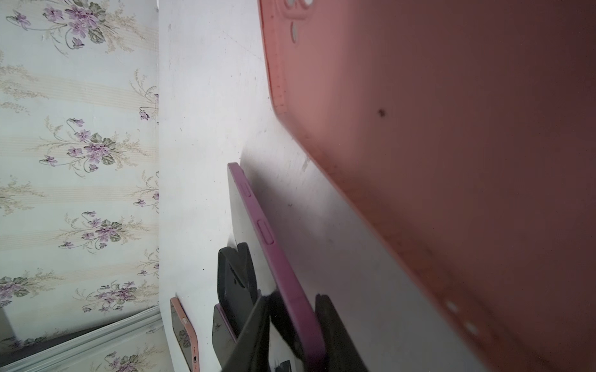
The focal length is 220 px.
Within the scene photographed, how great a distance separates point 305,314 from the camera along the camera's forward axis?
7.1cm

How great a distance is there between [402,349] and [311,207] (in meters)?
0.075

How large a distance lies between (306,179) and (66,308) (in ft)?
2.767

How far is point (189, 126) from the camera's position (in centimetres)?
30.5

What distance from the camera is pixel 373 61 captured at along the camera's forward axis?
87mm

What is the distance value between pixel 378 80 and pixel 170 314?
0.701 m

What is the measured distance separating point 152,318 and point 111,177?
0.454 m

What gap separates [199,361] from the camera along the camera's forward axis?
0.369 metres

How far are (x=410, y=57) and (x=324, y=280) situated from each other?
4.35 inches

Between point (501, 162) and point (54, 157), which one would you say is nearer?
point (501, 162)

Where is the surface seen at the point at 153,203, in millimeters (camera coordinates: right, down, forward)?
(-391, 44, 578)

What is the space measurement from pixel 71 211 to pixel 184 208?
36.4cm

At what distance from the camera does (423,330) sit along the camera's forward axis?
8.9 centimetres

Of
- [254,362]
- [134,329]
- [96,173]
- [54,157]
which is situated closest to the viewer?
[254,362]

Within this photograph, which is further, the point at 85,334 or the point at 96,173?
the point at 85,334

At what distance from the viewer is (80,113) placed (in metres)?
0.433

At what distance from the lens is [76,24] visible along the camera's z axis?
0.380 m

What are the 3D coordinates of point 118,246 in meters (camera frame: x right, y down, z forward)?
(-0.488, 0.153, 0.580)

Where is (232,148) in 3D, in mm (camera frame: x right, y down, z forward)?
(-62, -33, 203)

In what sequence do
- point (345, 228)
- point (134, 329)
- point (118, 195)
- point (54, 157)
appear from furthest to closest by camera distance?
1. point (134, 329)
2. point (118, 195)
3. point (54, 157)
4. point (345, 228)

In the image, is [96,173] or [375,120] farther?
[96,173]

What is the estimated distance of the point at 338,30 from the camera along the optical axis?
0.098 metres

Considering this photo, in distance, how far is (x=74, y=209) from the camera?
49.8 cm
